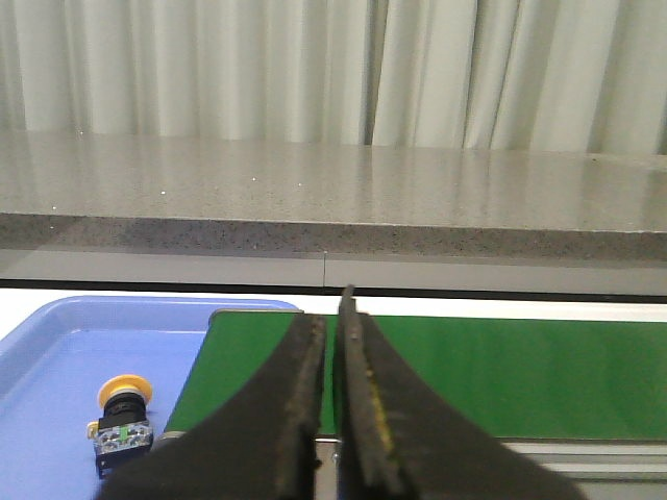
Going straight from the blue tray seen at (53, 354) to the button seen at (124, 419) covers 17.0 centimeters.
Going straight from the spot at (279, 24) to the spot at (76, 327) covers 78.4 centimeters.
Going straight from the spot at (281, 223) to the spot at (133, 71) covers 71.0 centimeters.
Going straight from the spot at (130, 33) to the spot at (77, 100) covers 19.2 centimeters.
